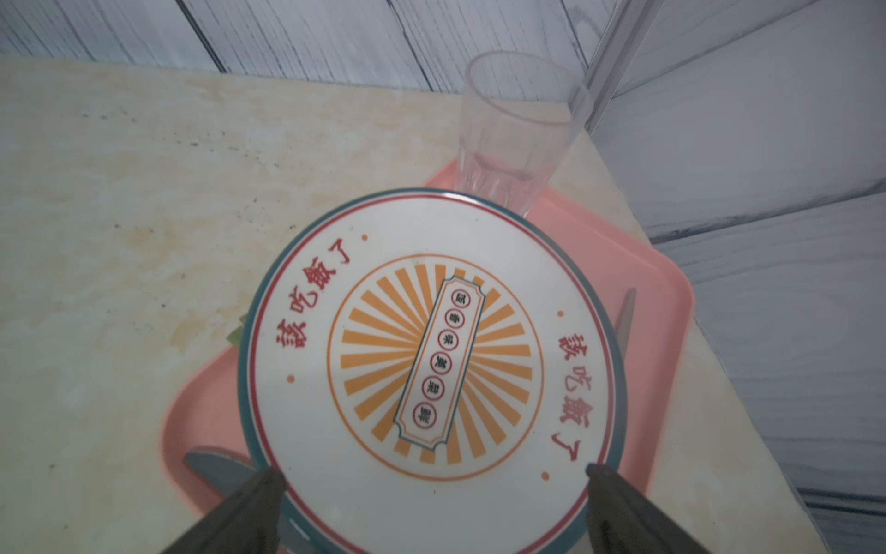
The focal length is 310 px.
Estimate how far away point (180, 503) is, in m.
0.142
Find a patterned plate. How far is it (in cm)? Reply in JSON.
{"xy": [435, 402], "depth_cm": 16.6}
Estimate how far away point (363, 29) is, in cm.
33.9
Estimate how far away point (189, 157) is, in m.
0.253
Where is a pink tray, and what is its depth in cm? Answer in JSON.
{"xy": [201, 424], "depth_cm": 15.6}
